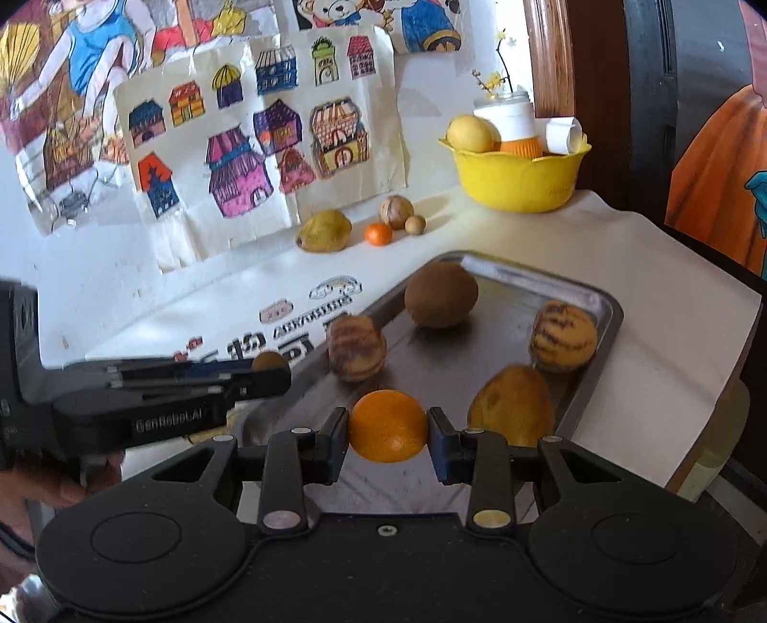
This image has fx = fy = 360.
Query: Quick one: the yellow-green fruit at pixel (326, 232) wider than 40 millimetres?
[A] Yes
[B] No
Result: [A]
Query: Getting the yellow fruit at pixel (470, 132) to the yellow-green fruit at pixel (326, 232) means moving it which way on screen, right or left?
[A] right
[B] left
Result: [B]
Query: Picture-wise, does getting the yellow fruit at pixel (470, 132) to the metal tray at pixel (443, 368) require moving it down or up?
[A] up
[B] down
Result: [B]
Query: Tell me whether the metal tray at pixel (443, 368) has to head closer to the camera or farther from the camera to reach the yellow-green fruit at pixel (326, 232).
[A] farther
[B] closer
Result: [A]
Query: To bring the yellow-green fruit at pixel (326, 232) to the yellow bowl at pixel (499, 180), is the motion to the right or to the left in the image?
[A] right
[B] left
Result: [A]
